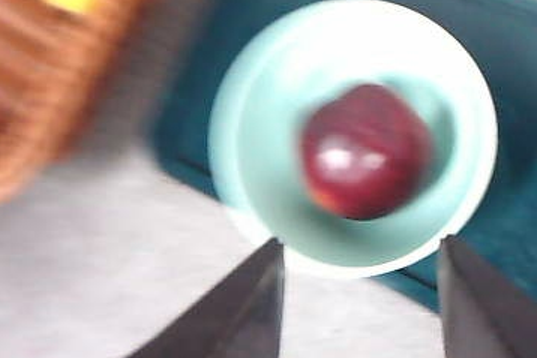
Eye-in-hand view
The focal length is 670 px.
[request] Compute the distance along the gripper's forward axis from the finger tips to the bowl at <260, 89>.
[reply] Still 0.193 meters.
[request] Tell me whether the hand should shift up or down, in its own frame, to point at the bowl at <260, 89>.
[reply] Move the gripper down.
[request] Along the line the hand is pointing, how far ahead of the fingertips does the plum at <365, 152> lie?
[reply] About 0.153 meters along the axis.
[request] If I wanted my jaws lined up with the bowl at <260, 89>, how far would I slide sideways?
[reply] Around 0.047 meters to the left.
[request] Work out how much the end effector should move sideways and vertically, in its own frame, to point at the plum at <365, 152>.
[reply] It's 0.002 meters to the right and 0.053 meters down.
